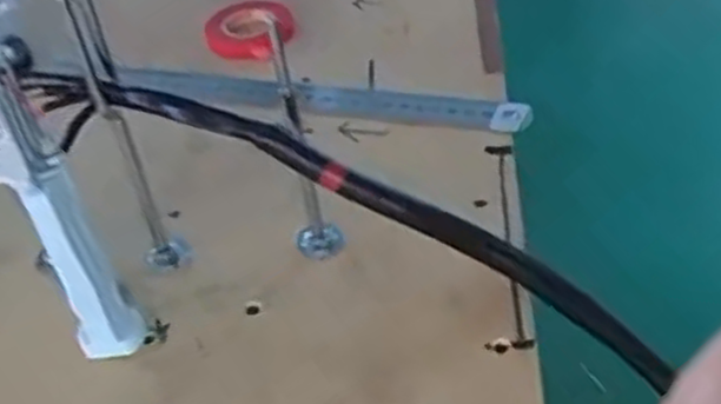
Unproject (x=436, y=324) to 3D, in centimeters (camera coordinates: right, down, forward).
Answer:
(3.5, 5.7, 41.7)

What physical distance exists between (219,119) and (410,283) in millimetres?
120

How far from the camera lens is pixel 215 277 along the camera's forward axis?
458 mm

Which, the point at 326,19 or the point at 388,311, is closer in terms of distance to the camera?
the point at 388,311

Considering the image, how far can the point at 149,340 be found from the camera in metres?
0.433

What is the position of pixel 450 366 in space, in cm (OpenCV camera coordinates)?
(4.0, 7.3, 39.8)

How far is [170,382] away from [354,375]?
0.084m

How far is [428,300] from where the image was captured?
1.407ft

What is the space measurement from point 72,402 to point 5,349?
5.4 cm

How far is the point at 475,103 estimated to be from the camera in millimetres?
534

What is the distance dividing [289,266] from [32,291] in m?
0.136

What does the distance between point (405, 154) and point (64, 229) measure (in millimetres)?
214

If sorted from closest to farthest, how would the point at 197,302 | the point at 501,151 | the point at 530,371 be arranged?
the point at 530,371, the point at 197,302, the point at 501,151

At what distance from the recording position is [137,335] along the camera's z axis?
1.400 feet

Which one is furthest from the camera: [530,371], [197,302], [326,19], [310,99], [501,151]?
[326,19]

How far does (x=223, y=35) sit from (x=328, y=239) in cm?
22.4

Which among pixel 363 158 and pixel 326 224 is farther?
pixel 363 158

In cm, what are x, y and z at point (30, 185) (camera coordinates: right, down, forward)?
(-13.1, -0.7, 36.2)

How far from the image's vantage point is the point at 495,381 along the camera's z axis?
389 mm

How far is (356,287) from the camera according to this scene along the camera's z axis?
442 millimetres

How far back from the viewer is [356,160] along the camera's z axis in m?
0.530

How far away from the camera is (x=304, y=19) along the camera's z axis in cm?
64.7

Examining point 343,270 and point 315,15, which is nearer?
point 343,270
